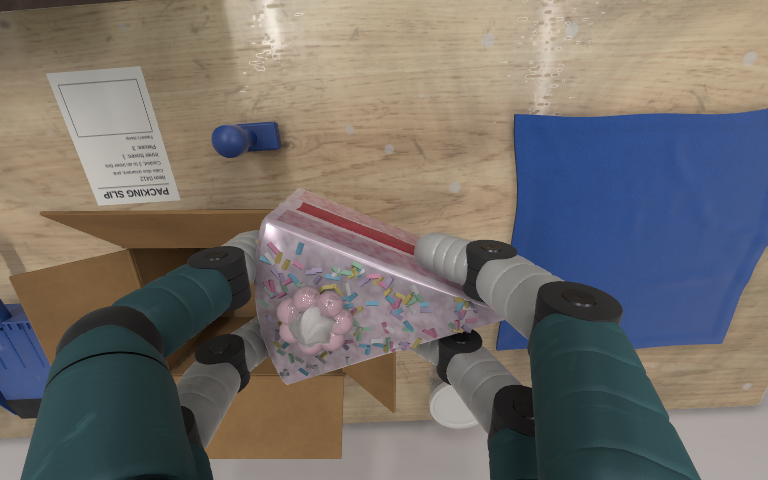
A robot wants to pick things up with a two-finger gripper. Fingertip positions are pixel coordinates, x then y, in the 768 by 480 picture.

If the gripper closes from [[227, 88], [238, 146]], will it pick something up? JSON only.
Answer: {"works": false, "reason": "finger_hits_object"}

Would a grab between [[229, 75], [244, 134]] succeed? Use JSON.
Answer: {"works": false, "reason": "finger_hits_object"}

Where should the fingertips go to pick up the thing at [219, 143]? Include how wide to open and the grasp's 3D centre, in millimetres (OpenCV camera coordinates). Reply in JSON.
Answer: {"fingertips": [[230, 112], [247, 165]], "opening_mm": 52, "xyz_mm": [-148, -102, 332]}

